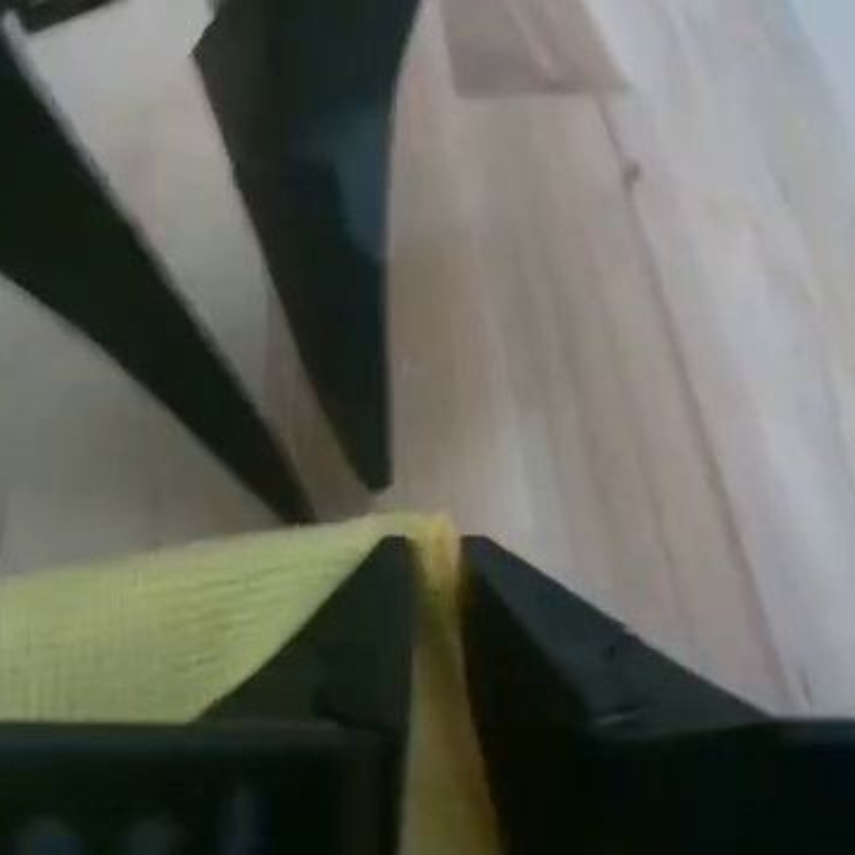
what sideways move puts the gripper in line with the yellow towel near [115, 642] in cm? Round it. Digits only. Count right as positive. -4
